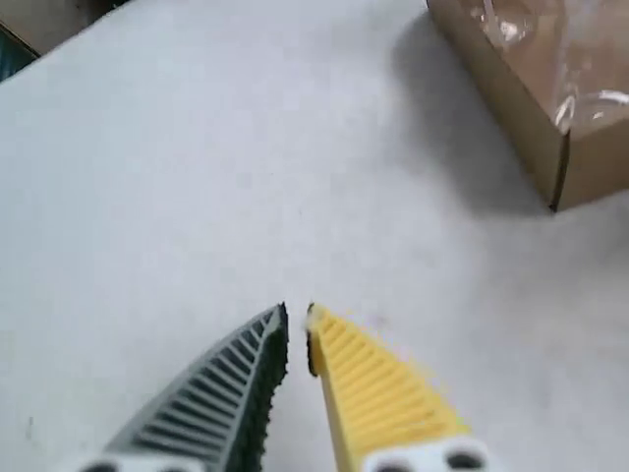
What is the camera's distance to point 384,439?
83 millimetres

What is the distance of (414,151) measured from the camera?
23.3cm

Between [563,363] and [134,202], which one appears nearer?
[563,363]

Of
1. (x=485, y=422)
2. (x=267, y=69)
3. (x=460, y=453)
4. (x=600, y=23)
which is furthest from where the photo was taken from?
(x=267, y=69)

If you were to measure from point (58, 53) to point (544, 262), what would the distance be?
0.435 meters

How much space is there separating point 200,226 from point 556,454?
20.0 centimetres

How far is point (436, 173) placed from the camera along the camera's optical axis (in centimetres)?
22.3

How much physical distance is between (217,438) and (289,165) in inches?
7.49

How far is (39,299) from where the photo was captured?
274 mm

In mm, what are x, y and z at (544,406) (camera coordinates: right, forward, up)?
(84, 162, -61)

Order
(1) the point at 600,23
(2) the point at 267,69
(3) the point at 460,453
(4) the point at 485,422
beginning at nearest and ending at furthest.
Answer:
(3) the point at 460,453 → (4) the point at 485,422 → (1) the point at 600,23 → (2) the point at 267,69

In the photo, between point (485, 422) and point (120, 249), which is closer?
point (485, 422)

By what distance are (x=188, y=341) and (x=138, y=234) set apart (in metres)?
0.084

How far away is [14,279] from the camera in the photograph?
28.9cm

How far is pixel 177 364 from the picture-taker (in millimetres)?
222

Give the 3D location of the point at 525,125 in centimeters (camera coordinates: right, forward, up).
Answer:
(8.5, 18.0, 4.6)

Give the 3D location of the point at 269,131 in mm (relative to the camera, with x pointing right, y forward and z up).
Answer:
(-28, 275, 66)

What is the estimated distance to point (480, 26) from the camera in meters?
0.189

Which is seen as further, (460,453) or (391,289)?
(391,289)

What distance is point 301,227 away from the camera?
0.235 meters

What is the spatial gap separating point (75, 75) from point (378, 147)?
289 millimetres

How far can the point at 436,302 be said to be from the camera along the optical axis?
193mm
